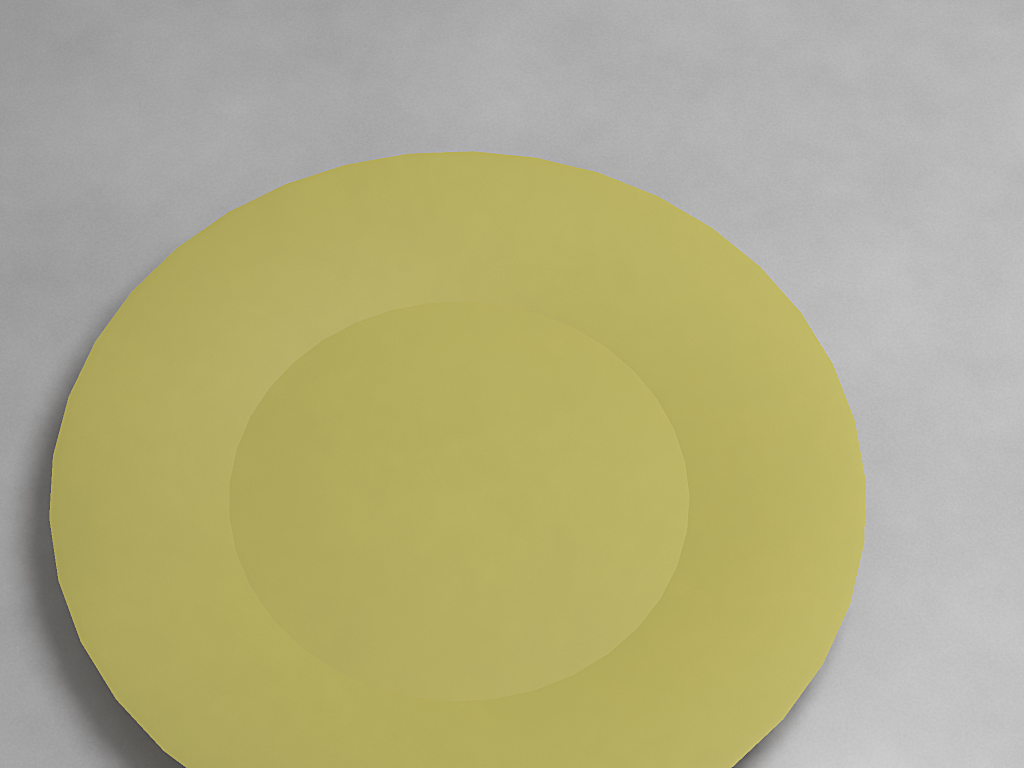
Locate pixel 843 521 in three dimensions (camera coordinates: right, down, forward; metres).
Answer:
(0.098, 0.041, 0.629)

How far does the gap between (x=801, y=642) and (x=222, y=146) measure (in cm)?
26.2

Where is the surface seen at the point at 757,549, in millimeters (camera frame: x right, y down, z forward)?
(72, 49, 629)

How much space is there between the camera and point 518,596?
24.66 inches

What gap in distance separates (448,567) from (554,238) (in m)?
0.12

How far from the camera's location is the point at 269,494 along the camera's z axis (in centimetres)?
64.3

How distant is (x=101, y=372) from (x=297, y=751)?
0.455ft

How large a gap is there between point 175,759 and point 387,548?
92 mm

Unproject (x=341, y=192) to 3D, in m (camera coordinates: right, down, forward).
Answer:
(-0.055, -0.062, 0.692)

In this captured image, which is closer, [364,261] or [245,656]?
[245,656]

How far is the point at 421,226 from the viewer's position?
2.263 feet

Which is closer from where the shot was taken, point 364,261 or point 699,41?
point 364,261

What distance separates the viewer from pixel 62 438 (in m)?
0.64

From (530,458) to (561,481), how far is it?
0.040 ft

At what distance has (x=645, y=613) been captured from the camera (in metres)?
0.62

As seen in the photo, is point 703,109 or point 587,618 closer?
point 587,618

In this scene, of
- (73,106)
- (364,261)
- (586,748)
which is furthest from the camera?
(73,106)

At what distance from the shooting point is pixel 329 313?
26.65 inches

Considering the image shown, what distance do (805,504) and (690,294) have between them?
83mm

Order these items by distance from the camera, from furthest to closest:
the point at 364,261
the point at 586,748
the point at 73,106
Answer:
1. the point at 73,106
2. the point at 364,261
3. the point at 586,748

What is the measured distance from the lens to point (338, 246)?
26.95 inches

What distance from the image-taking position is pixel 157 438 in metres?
0.65

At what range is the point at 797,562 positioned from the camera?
62.4 centimetres
